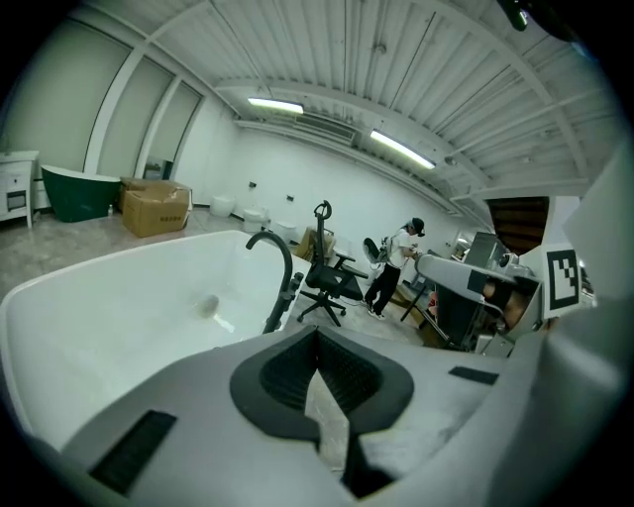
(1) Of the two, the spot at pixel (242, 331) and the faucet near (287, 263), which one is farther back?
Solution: the spot at pixel (242, 331)
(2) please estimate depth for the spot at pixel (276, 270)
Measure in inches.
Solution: 45.1 inches
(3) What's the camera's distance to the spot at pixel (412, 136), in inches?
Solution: 74.2 inches
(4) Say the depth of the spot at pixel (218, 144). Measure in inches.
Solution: 111.5 inches
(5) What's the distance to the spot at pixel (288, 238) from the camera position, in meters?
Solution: 3.368 meters
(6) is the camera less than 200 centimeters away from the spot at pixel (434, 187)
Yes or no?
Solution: no
